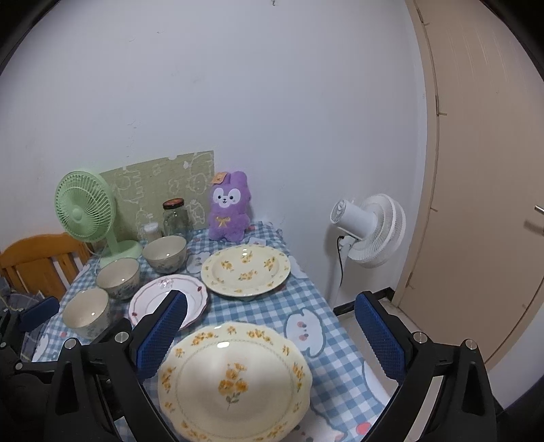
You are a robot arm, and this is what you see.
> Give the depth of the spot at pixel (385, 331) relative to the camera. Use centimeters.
Approximately 7.5 cm.
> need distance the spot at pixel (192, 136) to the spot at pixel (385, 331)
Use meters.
It's about 0.697 m.
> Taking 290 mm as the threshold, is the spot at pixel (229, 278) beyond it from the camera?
Yes.
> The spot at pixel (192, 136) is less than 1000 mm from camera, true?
Yes.
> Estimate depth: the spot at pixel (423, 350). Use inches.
2.2 in.
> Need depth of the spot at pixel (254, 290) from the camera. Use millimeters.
It's 397 mm away.
